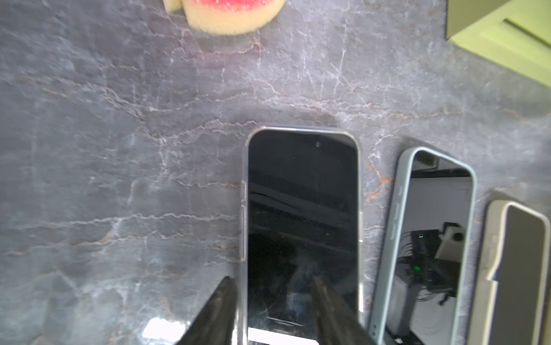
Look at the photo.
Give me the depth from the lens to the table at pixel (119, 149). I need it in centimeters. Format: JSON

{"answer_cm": 9.9}

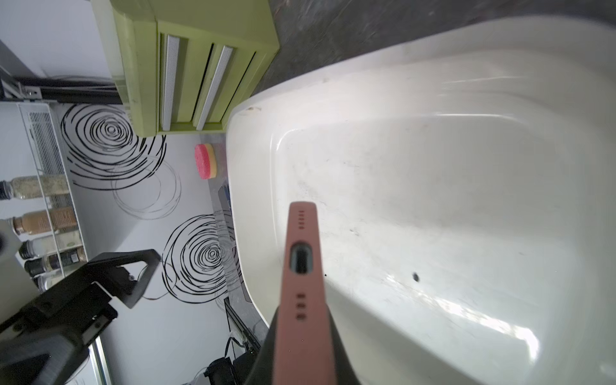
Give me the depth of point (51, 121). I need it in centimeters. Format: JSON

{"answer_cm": 52.8}

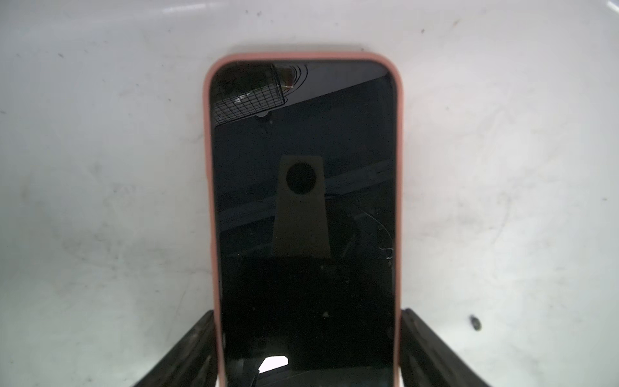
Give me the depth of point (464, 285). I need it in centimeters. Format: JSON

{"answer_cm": 9.6}

